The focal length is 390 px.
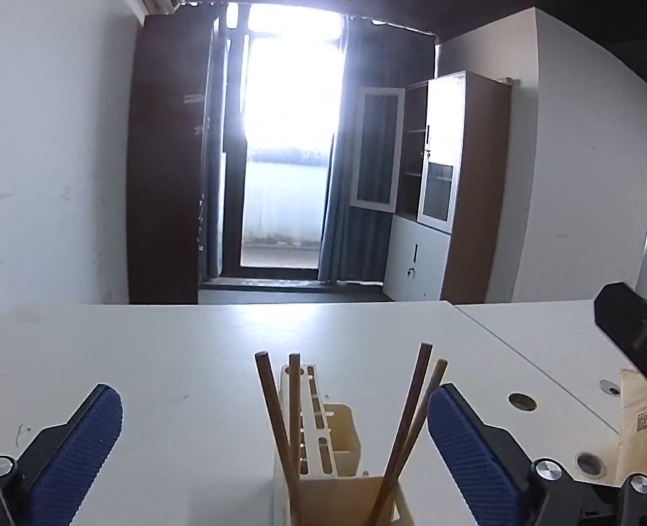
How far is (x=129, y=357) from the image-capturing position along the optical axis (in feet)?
1.98

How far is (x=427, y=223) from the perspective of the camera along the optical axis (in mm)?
2554

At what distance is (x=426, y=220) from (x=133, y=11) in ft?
7.37

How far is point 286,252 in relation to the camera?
136.23 inches

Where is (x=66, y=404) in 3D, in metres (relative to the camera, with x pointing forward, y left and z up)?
(0.445, 0.375, -0.209)

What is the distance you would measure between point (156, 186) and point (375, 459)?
1.97m

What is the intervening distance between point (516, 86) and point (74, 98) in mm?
2437

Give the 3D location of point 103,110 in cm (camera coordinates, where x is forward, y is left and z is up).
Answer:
(140.8, 94.9, 69.8)

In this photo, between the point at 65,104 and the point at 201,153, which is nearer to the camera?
the point at 65,104

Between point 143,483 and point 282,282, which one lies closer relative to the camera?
point 143,483

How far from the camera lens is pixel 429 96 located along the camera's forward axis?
2.48 m

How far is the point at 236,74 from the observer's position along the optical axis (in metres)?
2.88

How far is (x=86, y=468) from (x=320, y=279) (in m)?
3.28

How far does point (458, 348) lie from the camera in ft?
2.54

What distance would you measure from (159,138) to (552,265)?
99.60 inches

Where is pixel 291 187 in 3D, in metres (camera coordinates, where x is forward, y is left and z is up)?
(3.287, 0.266, 0.659)

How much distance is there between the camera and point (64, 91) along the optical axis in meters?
0.98

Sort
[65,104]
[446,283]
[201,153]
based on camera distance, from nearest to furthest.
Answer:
1. [65,104]
2. [201,153]
3. [446,283]

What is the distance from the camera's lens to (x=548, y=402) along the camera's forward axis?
1.940 feet

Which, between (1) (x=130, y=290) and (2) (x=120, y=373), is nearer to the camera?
(2) (x=120, y=373)

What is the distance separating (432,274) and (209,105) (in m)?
1.78

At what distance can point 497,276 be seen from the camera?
2.37 meters

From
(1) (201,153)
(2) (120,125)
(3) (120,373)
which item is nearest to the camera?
(3) (120,373)
